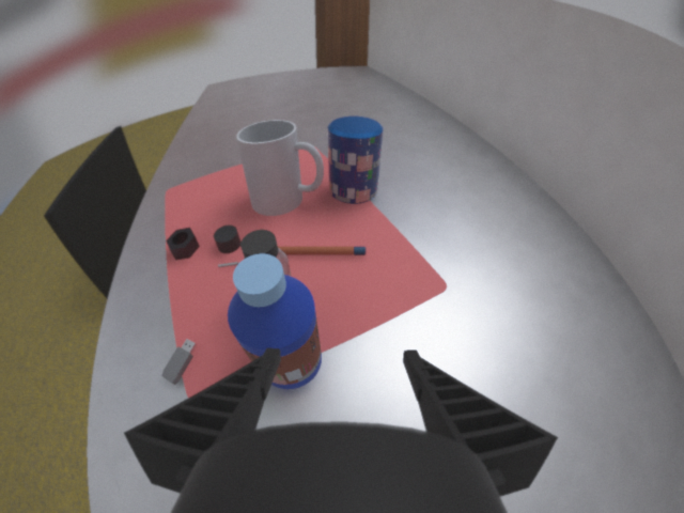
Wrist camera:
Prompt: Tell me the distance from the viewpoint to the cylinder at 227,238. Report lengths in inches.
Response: 13.1 in

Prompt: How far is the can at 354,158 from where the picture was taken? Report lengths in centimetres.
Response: 35.2 cm

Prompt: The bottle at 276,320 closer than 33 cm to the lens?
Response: yes

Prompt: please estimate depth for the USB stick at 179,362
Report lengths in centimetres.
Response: 23.6 cm

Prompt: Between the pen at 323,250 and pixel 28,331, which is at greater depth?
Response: pixel 28,331

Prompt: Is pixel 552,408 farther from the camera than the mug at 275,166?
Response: no

